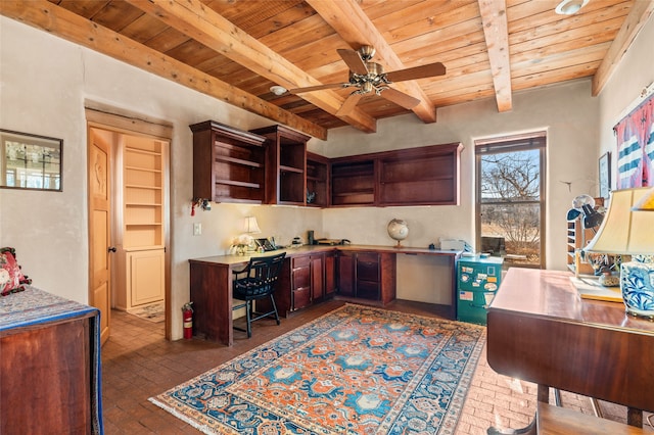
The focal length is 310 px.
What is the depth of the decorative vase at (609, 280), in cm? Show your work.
Endpoints: (598, 279), (619, 279)
Actual size ≈ 13.6 cm
Size in the image = 619 - 598 = 21 px
Distance = focal length · actual size / size in the image = 310 · 13.6 / 21 = 200.8 cm
